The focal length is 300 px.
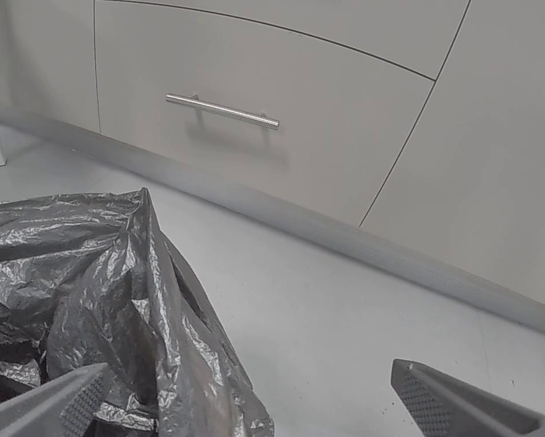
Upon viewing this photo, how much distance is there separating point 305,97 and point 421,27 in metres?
0.152

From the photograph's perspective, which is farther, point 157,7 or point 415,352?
point 415,352

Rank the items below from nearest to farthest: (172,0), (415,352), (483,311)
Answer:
(172,0), (415,352), (483,311)

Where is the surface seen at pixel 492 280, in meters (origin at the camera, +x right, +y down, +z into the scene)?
(0.360, 0.099, 0.421)

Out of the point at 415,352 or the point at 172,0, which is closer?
the point at 172,0

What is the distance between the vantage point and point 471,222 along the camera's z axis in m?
0.378

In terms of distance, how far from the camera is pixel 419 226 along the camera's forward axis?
40.6cm

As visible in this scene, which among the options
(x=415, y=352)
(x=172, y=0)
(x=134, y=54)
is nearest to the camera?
(x=172, y=0)

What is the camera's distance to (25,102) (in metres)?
0.457

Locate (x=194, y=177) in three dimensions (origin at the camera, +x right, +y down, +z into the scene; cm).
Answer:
(-14.5, -7.7, 54.4)

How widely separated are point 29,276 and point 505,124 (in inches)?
17.38

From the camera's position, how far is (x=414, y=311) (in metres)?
0.495

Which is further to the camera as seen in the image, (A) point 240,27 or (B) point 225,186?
(B) point 225,186

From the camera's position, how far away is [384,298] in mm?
502

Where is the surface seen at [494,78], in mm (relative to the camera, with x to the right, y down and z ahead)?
(246, -151, 266)

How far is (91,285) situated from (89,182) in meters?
0.529

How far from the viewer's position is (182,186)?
22.28 inches

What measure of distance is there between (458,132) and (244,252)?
361 millimetres

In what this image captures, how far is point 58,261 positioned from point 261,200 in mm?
437

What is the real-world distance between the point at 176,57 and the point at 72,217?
322mm

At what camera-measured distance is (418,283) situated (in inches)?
21.63

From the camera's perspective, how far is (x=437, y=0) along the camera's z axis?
240 millimetres

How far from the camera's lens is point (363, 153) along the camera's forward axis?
36.8cm
